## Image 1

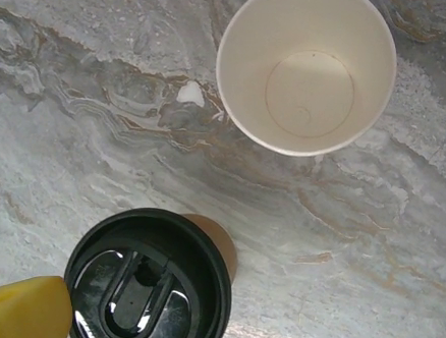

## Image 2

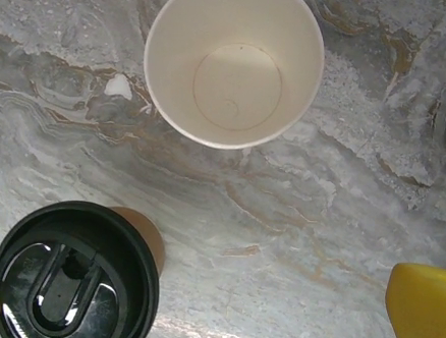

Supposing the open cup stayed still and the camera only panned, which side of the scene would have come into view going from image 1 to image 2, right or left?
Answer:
right
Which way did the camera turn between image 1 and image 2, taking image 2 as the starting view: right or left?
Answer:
left
